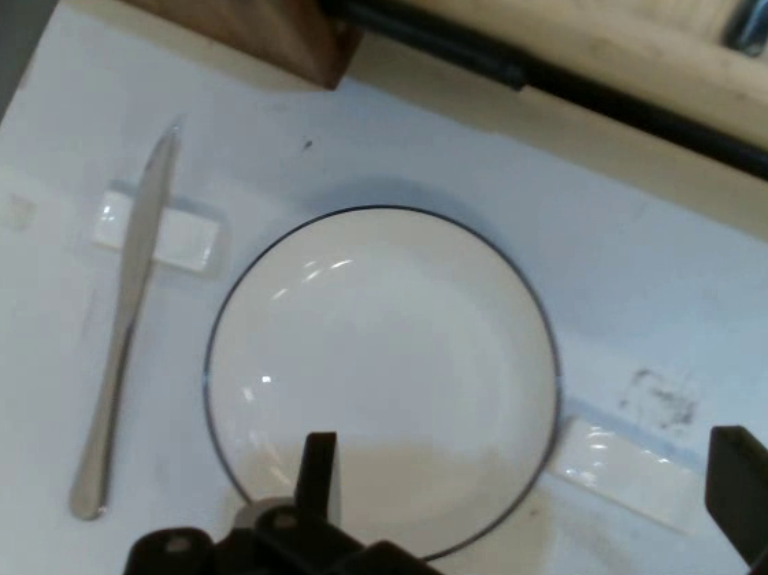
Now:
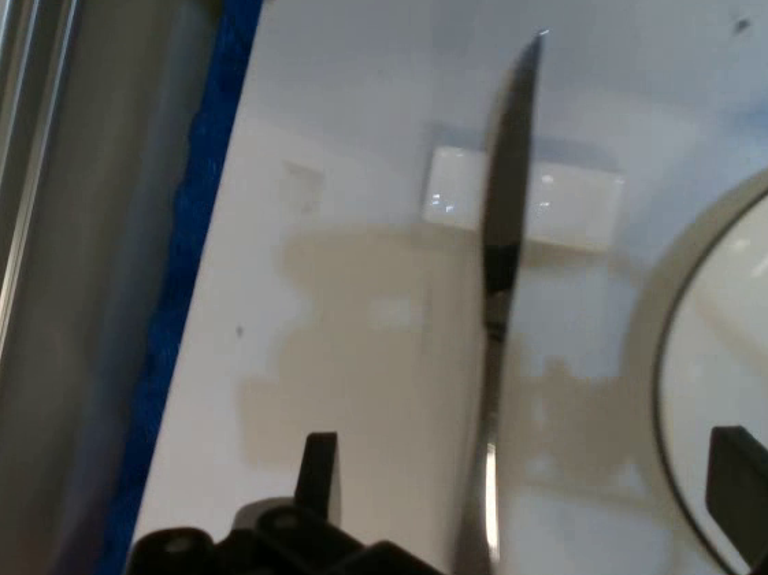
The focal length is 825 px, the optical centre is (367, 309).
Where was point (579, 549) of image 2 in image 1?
[163, 487]
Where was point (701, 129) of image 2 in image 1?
[277, 205]
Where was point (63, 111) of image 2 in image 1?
out of view
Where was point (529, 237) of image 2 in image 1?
[156, 257]
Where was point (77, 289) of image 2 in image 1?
out of view
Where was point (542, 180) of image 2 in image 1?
[170, 221]
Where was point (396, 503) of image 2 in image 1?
[42, 446]
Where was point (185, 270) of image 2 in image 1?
out of view
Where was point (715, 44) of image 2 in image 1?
[291, 154]
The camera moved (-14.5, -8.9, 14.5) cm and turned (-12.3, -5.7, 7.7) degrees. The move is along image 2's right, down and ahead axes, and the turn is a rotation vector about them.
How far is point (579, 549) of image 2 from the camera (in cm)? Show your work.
Same point in image 1: (163, 487)
Lens distortion: small
With the camera's turn undone = (163, 487) rotated by (12.3, 5.7, -7.7) degrees = (265, 325)
Parallax in x = 265 - 579 = -314 px
Pixels from centre = 265 - 367 = -102 px
Depth = (focal length * move right - pixels from centre * move ahead) / parallax = (825 * (-14.5) - (-102) * 14.5) / (-314) = (-11962.5 - (-1479)) / (-314) = -10483.5 / (-314) = 33.4 cm
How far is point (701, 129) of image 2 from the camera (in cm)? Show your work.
Same point in image 1: (277, 205)
Lens distortion: small
With the camera's turn undone = (277, 205) rotated by (12.3, 5.7, -7.7) degrees = (331, 27)
Parallax in x = 331 - 701 = -370 px
Pixels from centre = 331 - 367 = -36 px
Depth = (focal length * move right - pixels from centre * move ahead) / parallax = (825 * (-14.5) - (-36) * 14.5) / (-370) = (-11962.5 - (-522)) / (-370) = -11440.5 / (-370) = 30.9 cm
